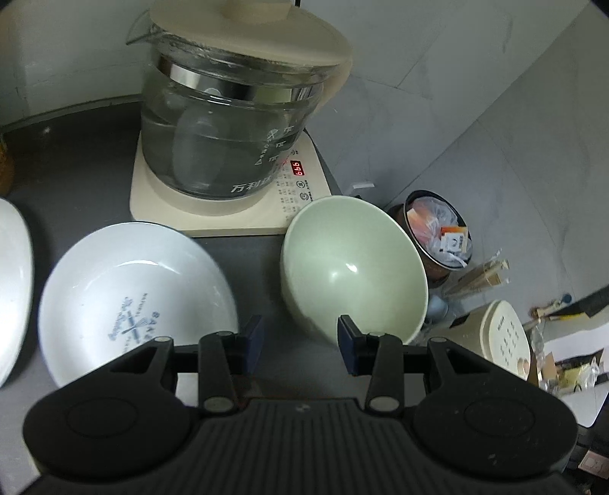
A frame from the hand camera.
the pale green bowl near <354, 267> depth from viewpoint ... 30.4 centimeters
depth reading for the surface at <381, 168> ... 72.1 centimeters
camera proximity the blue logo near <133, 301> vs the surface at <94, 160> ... the blue logo near <133, 301>
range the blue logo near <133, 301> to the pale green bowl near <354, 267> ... 22.4 centimeters
